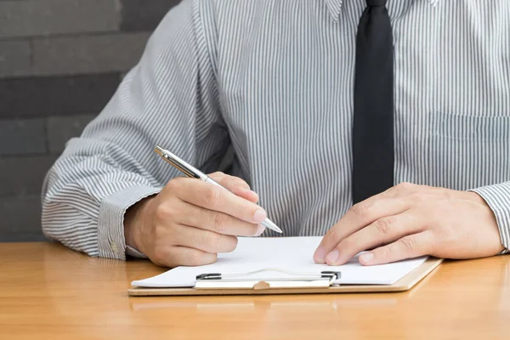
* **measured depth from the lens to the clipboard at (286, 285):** 90 cm.
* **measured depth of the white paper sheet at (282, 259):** 100 cm.
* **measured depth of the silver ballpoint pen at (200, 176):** 105 cm.
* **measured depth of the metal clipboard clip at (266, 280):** 91 cm.
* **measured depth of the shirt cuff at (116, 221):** 115 cm.
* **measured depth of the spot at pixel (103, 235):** 116 cm.
